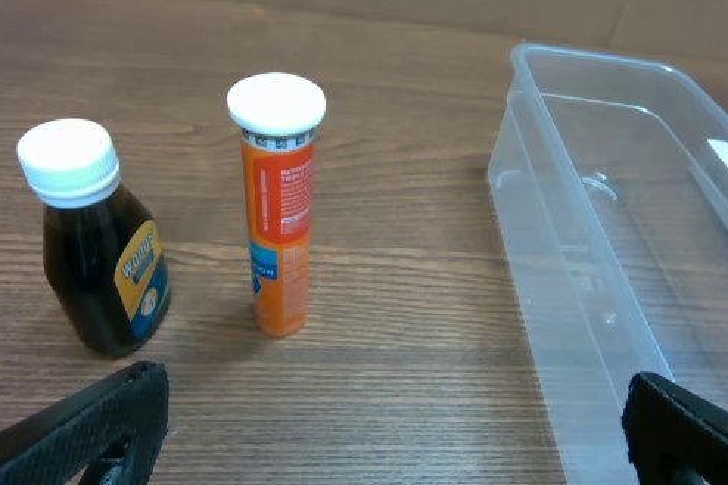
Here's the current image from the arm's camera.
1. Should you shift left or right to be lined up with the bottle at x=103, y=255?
Pretty sure it's left.
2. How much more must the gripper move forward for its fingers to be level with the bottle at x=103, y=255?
About 94 mm along the axis.
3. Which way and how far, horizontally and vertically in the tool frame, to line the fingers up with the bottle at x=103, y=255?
Shift 117 mm to the left and 24 mm down.
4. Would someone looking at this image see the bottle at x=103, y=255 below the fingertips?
No.
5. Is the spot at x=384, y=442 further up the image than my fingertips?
No.
